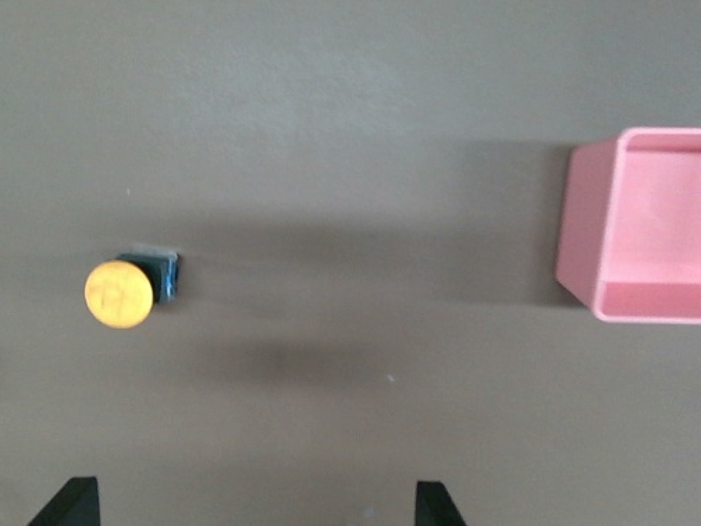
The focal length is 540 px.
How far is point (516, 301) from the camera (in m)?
0.382
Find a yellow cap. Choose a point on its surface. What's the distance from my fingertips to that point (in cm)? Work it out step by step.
Where the fingertips would meet: at (262, 494), depth ≈ 16.4 cm
Yellow cap: at (117, 288), depth ≈ 30.2 cm
Ahead = object depth - fingertip depth = 30.2 - 16.4 = 13.8 cm
Right of the fingertips ≈ -9.1 cm
Down from the fingertips ≈ -6.5 cm
Total distance = √(ahead² + right² + down²) = √(13.8² + (-9.1)² + (-6.5)²) = 17.8 cm
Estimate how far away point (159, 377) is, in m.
0.400
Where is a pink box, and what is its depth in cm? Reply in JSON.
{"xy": [648, 253], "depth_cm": 37.0}
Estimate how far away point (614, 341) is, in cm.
38.8
